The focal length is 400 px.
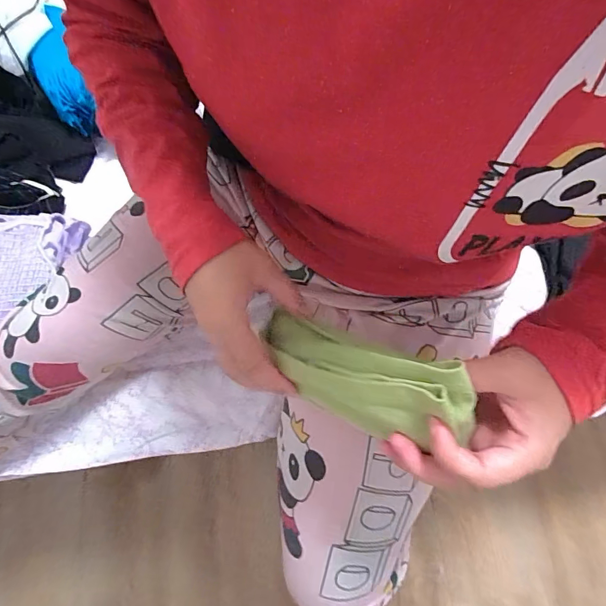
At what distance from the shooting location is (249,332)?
284mm

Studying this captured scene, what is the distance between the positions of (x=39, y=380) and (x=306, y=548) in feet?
0.982

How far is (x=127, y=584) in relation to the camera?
30.33 inches

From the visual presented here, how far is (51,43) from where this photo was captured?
21.94 inches

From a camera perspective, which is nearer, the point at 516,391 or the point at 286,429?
the point at 516,391

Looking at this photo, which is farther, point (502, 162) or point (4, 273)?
point (4, 273)

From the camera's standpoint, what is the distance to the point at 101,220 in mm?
617

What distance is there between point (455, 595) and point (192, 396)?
0.657 metres

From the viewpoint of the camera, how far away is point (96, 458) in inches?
19.02

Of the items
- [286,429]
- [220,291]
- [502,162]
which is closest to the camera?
[502,162]

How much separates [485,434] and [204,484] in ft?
2.267

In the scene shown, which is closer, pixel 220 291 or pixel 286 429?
pixel 220 291

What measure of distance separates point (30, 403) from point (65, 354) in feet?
0.235

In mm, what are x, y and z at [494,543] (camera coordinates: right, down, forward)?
(363, 450, 804)

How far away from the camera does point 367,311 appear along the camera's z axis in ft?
1.328

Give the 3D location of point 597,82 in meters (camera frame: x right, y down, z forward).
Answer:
(0.114, -0.087, 0.150)

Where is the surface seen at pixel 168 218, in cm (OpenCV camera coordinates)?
(-9.3, -6.0, 27.2)

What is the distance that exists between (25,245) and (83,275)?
0.552 ft

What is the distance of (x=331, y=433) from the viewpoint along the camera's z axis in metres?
0.399

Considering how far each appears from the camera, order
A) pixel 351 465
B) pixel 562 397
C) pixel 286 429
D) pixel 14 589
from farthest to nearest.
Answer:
1. pixel 14 589
2. pixel 286 429
3. pixel 351 465
4. pixel 562 397

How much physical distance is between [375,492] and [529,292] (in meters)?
0.308

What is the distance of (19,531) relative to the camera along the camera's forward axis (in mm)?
801

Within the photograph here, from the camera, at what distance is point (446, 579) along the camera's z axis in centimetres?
78.6
